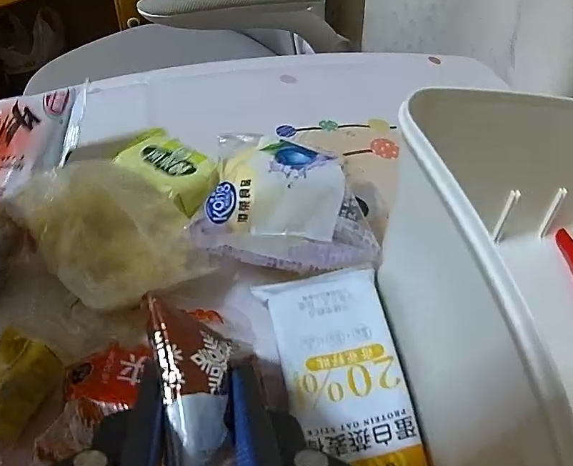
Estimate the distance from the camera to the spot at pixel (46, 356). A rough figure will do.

13 cm

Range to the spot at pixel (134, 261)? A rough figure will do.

17 cm

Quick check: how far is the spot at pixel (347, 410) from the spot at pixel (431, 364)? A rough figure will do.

3 cm

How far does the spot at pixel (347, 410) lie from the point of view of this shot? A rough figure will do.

14 cm

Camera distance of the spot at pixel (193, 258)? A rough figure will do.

18 cm

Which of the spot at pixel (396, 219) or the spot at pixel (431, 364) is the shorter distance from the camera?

The spot at pixel (431, 364)

